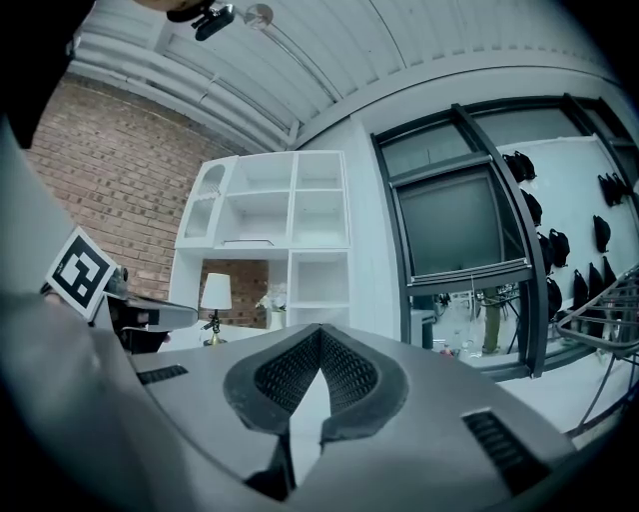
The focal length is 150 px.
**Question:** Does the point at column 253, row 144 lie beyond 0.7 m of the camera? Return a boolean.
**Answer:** True

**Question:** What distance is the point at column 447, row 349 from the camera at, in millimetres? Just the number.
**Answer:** 733

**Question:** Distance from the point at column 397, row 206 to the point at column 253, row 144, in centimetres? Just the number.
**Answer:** 159.9

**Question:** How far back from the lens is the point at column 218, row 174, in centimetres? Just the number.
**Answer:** 81.9

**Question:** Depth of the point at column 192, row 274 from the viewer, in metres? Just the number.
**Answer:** 0.810

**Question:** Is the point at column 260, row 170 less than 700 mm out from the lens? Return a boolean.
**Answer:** False

